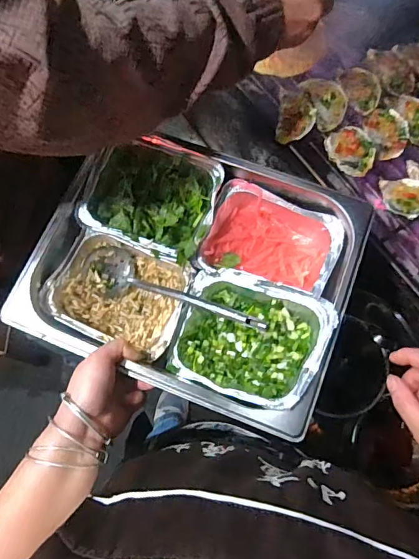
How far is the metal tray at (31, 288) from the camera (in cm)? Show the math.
Edges: (49, 222), (338, 335)
True size ~ 33.9 cm
Apparent size = sqrt((338 - 49)**2 + (335 - 222)**2) = 310 px
Focal length ~ 440 px
Distance from the camera = focal length * true size / apparent size = 440 * 33.9 / 310 = 48.1 cm
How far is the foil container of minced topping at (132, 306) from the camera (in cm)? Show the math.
Edges: (47, 278), (175, 330)
True size ~ 15.3 cm
Apparent size = sqrt((175 - 47)**2 + (330 - 278)**2) = 138 px
Distance from the camera = focal length * true size / apparent size = 440 * 15.3 / 138 = 48.8 cm
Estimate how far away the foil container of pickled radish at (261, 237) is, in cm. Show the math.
Edges: (213, 217), (336, 262)
True size ~ 14.9 cm
Apparent size = sqrt((336 - 213)**2 + (262 - 217)**2) = 131 px
Distance from the camera = focal length * true size / apparent size = 440 * 14.9 / 131 = 50.0 cm
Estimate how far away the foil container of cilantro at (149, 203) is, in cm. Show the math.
Edges: (88, 177), (212, 220)
True size ~ 15.1 cm
Apparent size = sqrt((212 - 88)**2 + (220 - 177)**2) = 131 px
Distance from the camera = focal length * true size / apparent size = 440 * 15.1 / 131 = 50.7 cm
